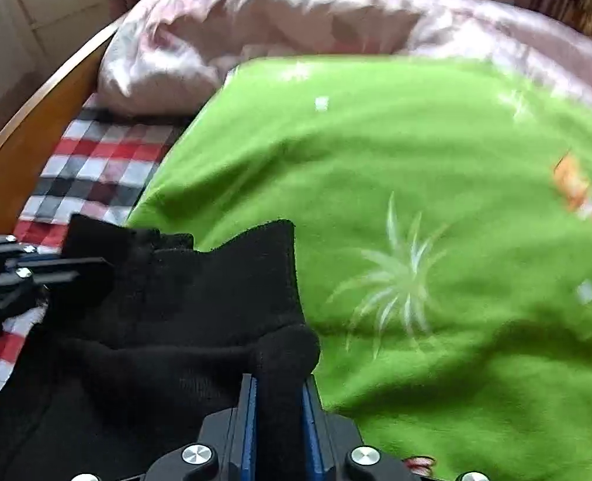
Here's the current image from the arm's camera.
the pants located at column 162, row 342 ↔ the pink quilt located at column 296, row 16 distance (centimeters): 51.2
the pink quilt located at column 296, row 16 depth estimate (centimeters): 47.8
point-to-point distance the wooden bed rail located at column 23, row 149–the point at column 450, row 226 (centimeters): 50.7
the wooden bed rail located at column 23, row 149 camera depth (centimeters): 38.3
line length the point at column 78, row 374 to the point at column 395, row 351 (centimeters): 15.1
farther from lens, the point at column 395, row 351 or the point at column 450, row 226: point at column 450, row 226
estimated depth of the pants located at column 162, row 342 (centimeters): 15.2
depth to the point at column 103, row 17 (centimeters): 127.3
